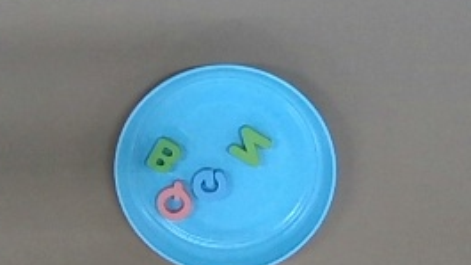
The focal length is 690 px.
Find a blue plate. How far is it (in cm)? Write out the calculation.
Location: (258, 224)
Edges: (114, 169), (336, 169)
Apparent size = 336 - 114 = 222 px
Real size ~ 19.9 cm
Depth = focal length * real size / apparent size = 690 * 19.9 / 222 = 61.9 cm
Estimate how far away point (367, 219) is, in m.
0.644
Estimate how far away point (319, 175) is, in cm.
62.3
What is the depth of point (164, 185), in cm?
63.8
